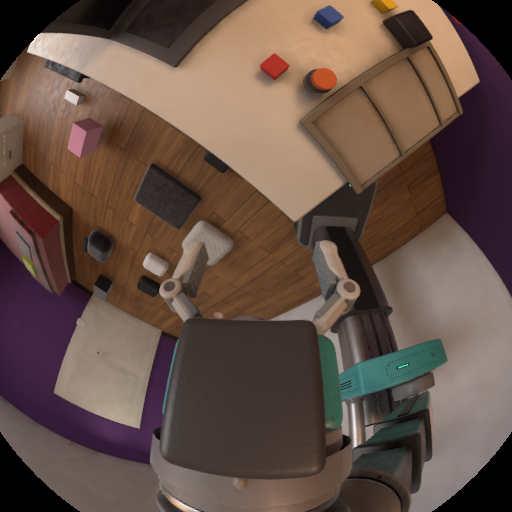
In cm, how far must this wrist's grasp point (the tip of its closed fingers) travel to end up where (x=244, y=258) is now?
165.6

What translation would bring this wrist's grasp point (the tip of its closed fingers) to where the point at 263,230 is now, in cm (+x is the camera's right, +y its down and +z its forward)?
(6.0, -20.7, 142.0)

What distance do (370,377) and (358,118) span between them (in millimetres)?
672

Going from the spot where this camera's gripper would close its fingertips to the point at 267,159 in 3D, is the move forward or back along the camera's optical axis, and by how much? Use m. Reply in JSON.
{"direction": "forward", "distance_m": 0.366}

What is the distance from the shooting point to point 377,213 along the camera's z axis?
52.89 inches

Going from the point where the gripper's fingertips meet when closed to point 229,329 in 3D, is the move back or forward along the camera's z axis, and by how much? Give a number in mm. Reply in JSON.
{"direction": "back", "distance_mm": 82}

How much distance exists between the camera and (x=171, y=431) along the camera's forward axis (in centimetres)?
2.1

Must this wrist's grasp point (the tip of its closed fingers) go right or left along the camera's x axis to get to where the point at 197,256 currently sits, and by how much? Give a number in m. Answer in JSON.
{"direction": "left", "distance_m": 0.037}

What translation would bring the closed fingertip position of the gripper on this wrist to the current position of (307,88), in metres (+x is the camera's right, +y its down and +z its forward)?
(0.123, -0.405, 0.196)

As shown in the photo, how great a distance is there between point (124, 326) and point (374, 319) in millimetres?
3763

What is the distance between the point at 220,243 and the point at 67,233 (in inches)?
80.13

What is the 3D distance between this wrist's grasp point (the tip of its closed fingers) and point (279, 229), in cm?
143.5

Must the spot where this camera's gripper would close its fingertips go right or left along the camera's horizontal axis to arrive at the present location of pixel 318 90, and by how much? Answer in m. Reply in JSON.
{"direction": "right", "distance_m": 0.142}

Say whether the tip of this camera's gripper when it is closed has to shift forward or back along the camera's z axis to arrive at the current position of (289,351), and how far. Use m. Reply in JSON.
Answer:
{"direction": "back", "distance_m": 0.086}

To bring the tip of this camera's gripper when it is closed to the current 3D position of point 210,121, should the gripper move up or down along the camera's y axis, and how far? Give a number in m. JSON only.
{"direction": "up", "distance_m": 0.362}

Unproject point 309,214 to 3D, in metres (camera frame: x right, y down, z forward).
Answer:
(0.331, -0.257, 1.109)

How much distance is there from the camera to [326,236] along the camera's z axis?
1.060 metres

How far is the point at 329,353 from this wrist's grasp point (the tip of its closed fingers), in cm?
8.0

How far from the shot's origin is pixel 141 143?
101.1cm

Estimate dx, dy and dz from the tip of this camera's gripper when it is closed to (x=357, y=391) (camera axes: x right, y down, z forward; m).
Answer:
(0.252, 0.345, 0.215)
